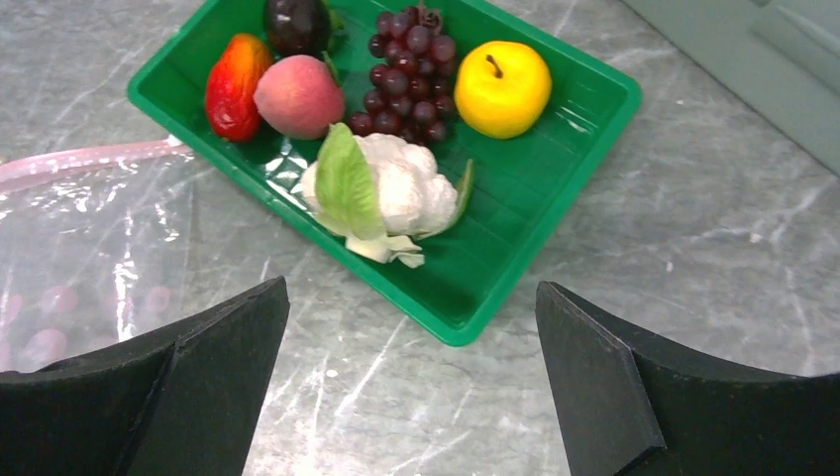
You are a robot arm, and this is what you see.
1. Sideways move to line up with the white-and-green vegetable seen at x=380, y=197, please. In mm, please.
Left by 23 mm
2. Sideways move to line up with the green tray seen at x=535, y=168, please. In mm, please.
Right by 100 mm
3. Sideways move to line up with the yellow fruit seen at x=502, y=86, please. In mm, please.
Right by 63 mm
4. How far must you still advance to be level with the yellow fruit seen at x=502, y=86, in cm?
22.2 cm
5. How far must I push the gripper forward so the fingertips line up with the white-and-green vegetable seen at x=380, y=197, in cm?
10.6 cm
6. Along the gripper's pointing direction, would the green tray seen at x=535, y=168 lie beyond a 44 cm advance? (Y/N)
N
